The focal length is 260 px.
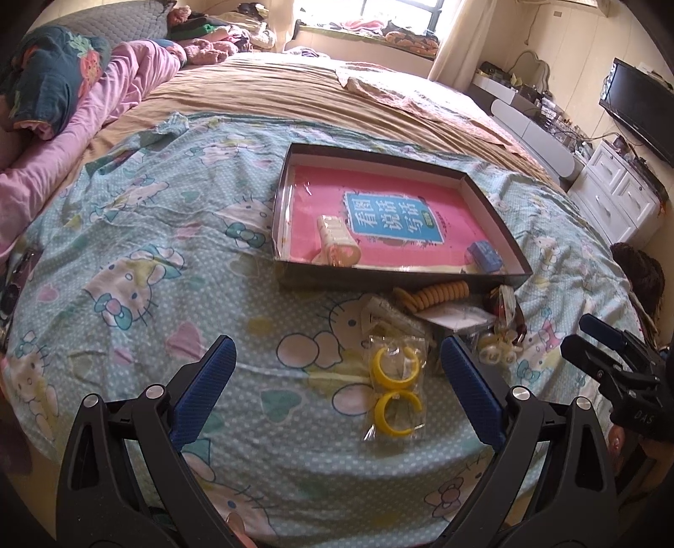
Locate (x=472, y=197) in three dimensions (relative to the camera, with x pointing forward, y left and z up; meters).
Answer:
(0.379, -0.226, 0.119)

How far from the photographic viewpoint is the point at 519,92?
1.55 meters

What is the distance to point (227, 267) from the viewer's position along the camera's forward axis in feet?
0.75

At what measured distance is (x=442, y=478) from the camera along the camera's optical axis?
14.1 cm

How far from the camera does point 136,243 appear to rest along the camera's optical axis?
226 mm

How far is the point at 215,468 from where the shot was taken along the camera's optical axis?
0.13 metres

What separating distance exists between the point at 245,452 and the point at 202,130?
516mm

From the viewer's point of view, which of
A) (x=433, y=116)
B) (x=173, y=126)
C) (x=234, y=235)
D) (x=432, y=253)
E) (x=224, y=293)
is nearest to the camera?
(x=224, y=293)

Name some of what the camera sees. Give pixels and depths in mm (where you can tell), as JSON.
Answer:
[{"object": "cream hair clip", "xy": [337, 247], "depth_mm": 204}, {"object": "small blue block", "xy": [485, 256], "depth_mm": 273}, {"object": "orange coiled hair tie", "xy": [438, 293]}, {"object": "shallow dark box", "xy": [497, 219], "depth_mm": 324}]

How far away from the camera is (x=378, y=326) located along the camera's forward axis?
0.672ft

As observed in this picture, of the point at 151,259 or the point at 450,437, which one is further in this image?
the point at 151,259

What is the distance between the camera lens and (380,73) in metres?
1.14

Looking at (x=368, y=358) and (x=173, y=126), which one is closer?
(x=368, y=358)

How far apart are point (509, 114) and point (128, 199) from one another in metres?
2.43

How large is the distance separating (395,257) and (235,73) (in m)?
1.02

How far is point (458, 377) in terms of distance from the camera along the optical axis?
0.298ft

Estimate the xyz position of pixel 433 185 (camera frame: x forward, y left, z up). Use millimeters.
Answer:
(401, -163, 140)

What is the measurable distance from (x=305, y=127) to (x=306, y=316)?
40.7cm
